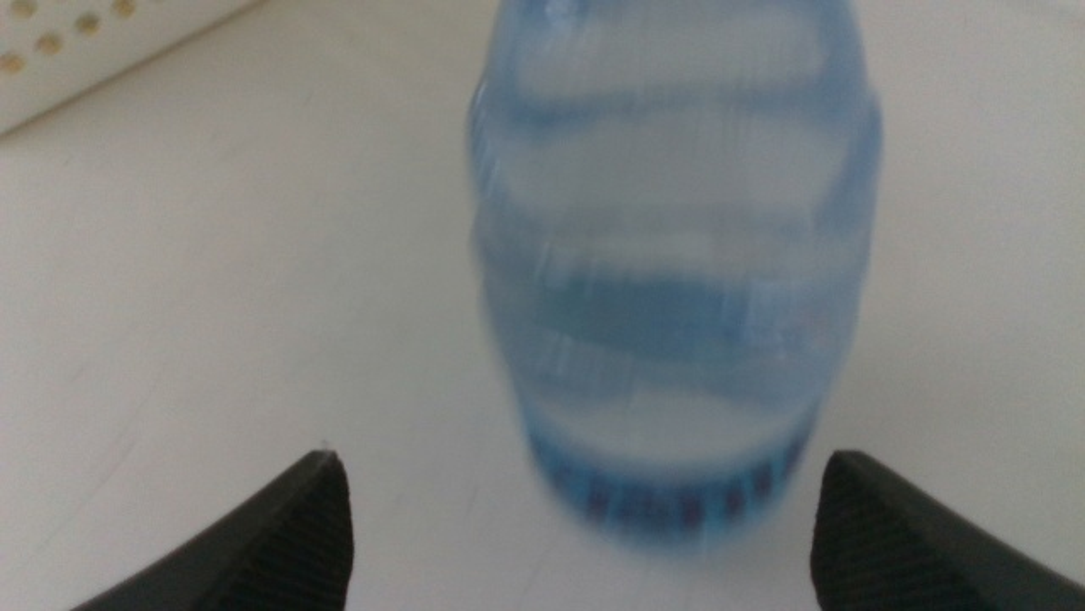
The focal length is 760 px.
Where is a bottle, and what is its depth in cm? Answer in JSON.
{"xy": [678, 255], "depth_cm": 23.5}
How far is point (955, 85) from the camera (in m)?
0.269
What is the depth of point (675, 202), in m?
0.248
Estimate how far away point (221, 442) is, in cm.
21.0
